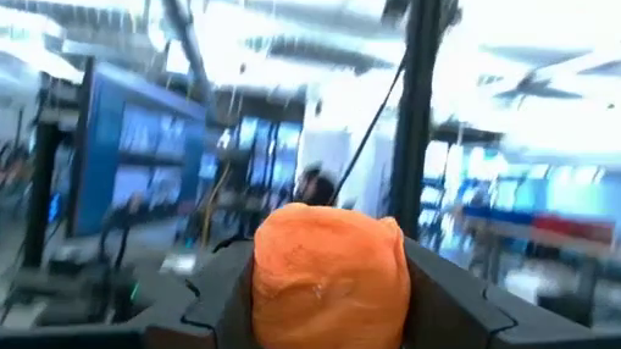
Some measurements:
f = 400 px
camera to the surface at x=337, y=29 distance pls 3786 millimeters.
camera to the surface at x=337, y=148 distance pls 4152 millimeters.
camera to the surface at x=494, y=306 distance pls 68 millimeters.
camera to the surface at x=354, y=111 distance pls 4100 millimeters.
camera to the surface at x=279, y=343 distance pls 85 millimeters.
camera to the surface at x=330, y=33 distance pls 3841 millimeters.
